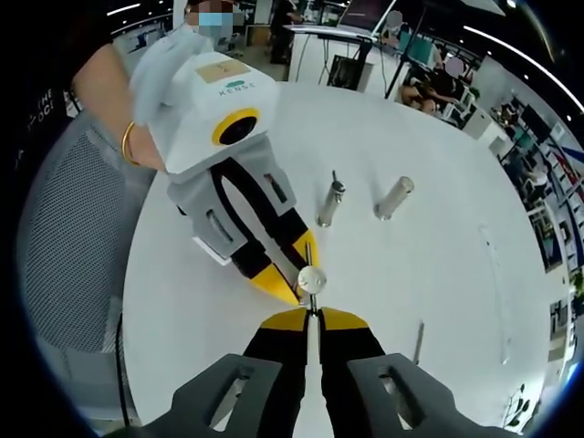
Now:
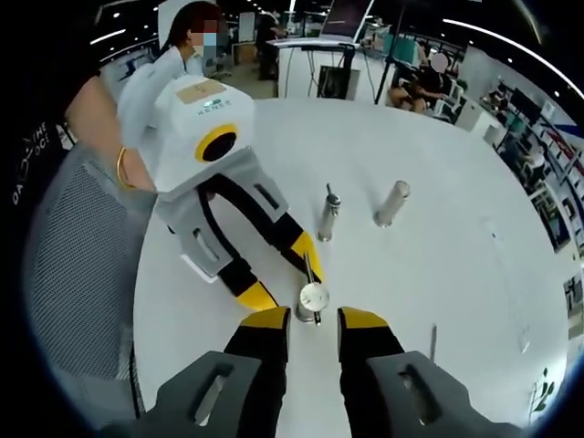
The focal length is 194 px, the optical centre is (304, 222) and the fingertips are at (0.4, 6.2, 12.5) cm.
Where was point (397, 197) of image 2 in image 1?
[400, 192]
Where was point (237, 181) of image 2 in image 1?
[247, 168]
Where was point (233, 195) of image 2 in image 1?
[241, 182]
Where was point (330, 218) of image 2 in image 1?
[333, 204]
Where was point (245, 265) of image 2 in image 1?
[259, 247]
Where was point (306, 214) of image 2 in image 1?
[308, 199]
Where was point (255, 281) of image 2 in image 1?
[269, 263]
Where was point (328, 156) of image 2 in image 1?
[335, 144]
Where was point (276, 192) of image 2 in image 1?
[286, 185]
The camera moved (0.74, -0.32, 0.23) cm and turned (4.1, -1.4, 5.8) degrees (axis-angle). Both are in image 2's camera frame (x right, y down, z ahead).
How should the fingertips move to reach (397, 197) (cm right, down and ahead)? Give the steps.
In image 1: (400, 192)
Lens distortion: small
Corrected for the turn = (400, 192) rotated by (-4.1, 1.4, -5.8) degrees = (402, 196)
Disparity in x = 402 - 397 = 5 px, too small to triangulate
Depth by eye ~ 19.3 cm
Right of the camera ~ 10.2 cm
Down from the camera ~ -2.8 cm
Offset = (right, down, depth) - fingertips = (10.2, -2.8, 19.3) - (0.4, 6.2, 12.5) = (9.8, -9.0, 6.8) cm
Is that point where the fingertips would close? no
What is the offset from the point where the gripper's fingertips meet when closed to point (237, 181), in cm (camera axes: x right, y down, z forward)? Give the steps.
In image 1: (247, 168)
Lens distortion: small
Corrected for the turn = (247, 168) rotated by (-4.1, 1.4, -5.8) degrees = (249, 189)
Disparity in x = 249 - 237 = 12 px
Pixels from centre = 249 - 304 = -55 px
Depth = (focal length * move right - pixels from centre * move ahead) / disparity = (194 * 0.74 - (-55) * 0.23) / 12 = (143.56 - (-12.65)) / 12 = 156.21 / 12 = 13.0 cm
Right of the camera ~ -4.8 cm
Down from the camera ~ -3.0 cm
Offset = (right, down, depth) - fingertips = (-4.8, -3.0, 13.0) - (0.4, 6.2, 12.5) = (-5.2, -9.2, 0.5) cm
Is that point where the fingertips would close? no
